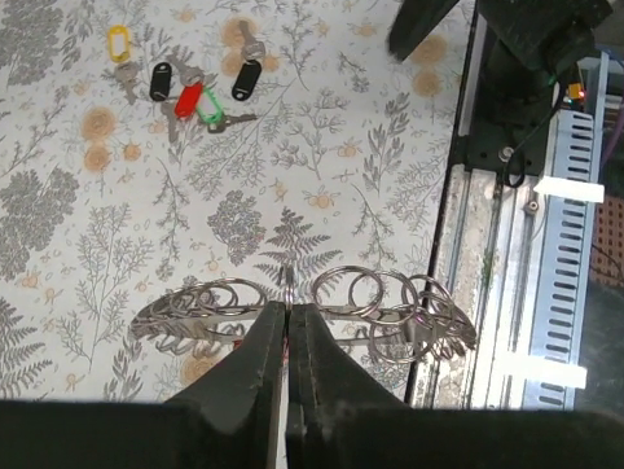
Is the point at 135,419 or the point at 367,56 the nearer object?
the point at 135,419

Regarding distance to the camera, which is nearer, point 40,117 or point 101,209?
point 101,209

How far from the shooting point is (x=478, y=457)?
0.104 feet

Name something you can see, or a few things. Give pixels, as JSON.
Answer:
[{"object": "keyring", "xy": [378, 301]}]

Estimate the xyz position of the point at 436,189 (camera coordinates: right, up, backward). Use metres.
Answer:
(0.117, 0.042, -0.480)

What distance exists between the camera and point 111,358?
1.518 ft

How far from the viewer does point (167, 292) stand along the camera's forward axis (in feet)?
1.561

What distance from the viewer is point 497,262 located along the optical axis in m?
0.454

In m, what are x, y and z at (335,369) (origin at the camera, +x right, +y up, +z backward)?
(0.004, -0.025, -0.091)

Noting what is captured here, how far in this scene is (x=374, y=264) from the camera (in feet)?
1.524

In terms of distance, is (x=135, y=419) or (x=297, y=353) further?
(x=297, y=353)

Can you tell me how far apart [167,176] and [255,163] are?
9.2cm

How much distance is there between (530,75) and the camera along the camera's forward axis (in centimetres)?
44.4

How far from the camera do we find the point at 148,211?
0.502 meters

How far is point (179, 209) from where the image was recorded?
19.67 inches

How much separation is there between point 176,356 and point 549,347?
32.8 cm

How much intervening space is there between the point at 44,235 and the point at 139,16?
270 millimetres

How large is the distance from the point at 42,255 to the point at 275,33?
0.338 meters
